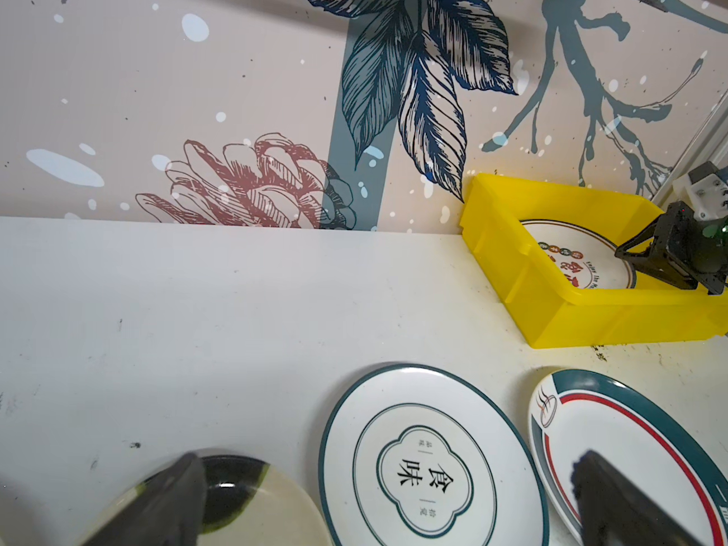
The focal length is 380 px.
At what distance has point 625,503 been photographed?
7.4 centimetres

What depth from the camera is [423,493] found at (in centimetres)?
29.6

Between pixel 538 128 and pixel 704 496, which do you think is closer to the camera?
pixel 704 496

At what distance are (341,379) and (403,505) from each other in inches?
4.41

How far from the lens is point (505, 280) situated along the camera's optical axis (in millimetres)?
480

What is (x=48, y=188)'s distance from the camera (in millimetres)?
424

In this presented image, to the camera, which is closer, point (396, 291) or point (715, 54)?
point (396, 291)

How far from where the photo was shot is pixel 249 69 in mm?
406

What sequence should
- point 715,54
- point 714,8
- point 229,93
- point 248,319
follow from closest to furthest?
point 248,319 < point 229,93 < point 714,8 < point 715,54

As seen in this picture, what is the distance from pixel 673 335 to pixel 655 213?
0.208 meters

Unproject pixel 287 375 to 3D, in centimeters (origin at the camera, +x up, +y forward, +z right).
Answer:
(-8.5, 34.9, -6.7)

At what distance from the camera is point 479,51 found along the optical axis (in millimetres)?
454

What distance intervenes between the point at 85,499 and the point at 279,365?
0.150m

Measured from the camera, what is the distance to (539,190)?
22.19 inches

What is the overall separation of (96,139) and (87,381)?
9.54 inches

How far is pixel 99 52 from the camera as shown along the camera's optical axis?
1.196 feet

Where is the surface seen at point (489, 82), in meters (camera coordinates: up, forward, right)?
(0.239, 0.483, 0.169)

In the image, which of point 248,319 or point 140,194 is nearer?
point 248,319

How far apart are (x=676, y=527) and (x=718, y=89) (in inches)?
31.32

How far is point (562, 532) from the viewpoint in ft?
0.998

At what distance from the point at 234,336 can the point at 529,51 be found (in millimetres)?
481

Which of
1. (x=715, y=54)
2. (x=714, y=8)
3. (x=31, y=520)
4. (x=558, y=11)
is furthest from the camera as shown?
(x=715, y=54)

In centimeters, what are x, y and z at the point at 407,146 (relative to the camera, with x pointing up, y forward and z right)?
(16.3, 50.8, 6.2)
